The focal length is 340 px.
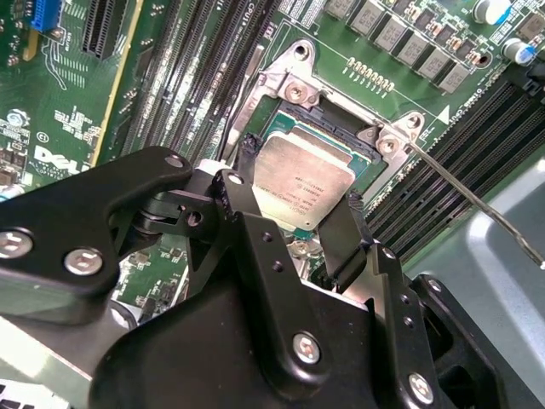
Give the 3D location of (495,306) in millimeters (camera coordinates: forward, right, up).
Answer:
(146, 98, -45)

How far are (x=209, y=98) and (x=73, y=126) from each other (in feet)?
0.207

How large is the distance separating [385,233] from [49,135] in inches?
6.67

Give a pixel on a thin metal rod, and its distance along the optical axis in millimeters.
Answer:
(481, 206), 107 millimeters

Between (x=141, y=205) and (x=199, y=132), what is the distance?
0.059 metres

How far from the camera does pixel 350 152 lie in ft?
0.469

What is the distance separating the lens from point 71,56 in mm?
130

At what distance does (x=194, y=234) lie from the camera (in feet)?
0.352

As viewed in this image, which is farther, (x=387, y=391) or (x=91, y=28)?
(x=91, y=28)

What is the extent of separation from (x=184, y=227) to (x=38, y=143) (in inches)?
3.88

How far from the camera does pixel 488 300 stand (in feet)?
0.491

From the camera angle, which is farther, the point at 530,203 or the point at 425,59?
the point at 530,203

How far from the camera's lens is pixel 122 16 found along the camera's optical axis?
12.1 cm

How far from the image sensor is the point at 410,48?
0.121 meters

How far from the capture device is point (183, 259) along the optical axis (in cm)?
19.6

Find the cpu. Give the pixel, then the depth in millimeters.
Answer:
[302,179], 142 millimeters

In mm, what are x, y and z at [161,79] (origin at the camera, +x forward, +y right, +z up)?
(133, -44, 49)

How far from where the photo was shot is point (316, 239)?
178mm

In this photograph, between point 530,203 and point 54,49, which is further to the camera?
point 530,203
